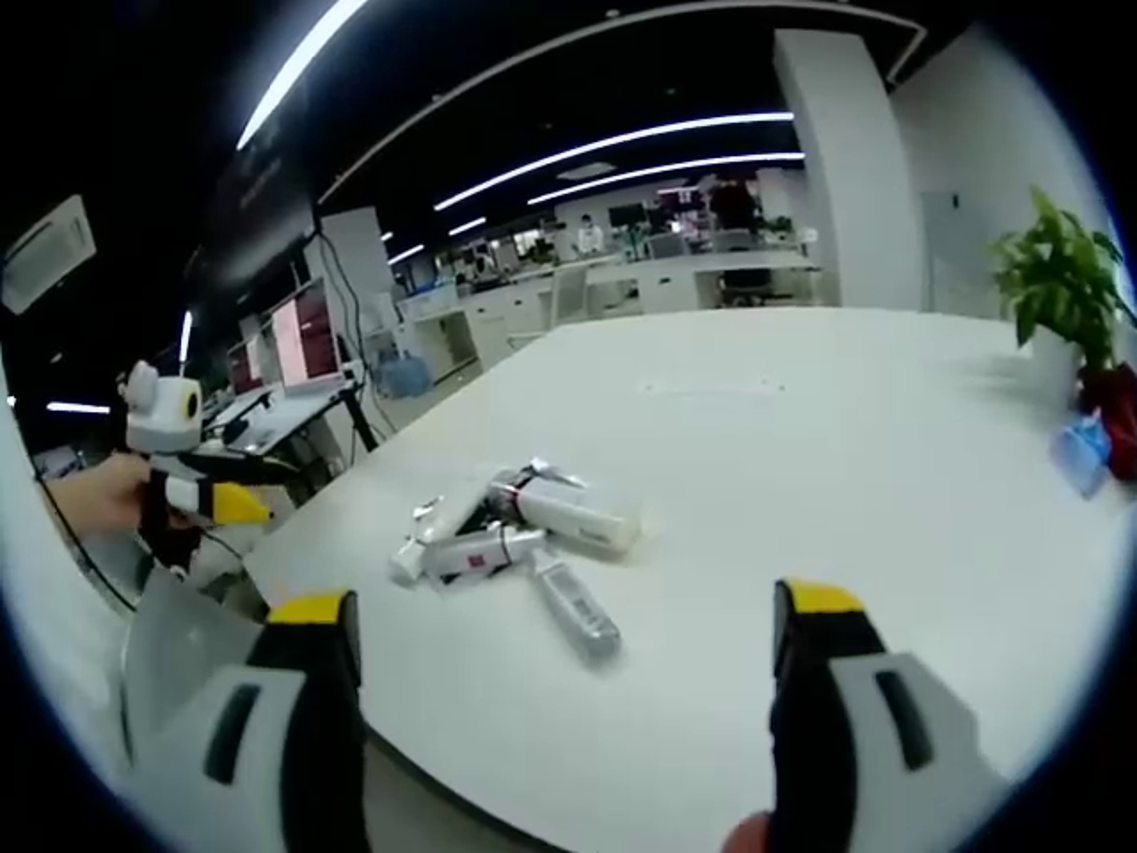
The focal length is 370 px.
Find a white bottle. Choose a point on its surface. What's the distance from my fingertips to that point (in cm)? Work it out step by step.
Where the fingertips would meet: at (595, 576), depth ≈ 12.8 cm
White bottle: at (581, 514), depth ≈ 32.7 cm
Forward = object depth − fingertip depth = 32.7 − 12.8 = 19.9 cm
Right of the fingertips ≈ 0.4 cm
Down from the fingertips ≈ 2.5 cm
Distance = √(forward² + right² + down²) = √(19.9² + 0.4² + 2.5²) = 20.1 cm
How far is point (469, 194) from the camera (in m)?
4.78
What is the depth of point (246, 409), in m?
1.03
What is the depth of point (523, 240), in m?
5.30
